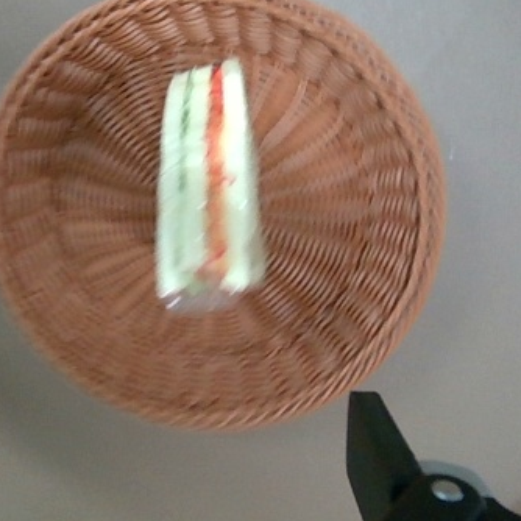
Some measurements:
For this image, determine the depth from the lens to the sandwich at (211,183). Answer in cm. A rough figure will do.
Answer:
33
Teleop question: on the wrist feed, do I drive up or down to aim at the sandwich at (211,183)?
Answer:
up
